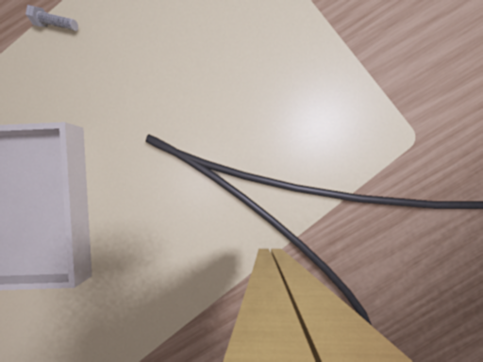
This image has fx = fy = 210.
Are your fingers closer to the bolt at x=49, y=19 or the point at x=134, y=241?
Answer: The point at x=134, y=241
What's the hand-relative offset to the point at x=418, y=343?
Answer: 13.3 centimetres to the right; 9.4 centimetres down; 5.3 centimetres forward
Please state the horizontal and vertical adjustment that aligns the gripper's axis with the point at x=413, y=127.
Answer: 12.5 centimetres to the right; 8.7 centimetres up
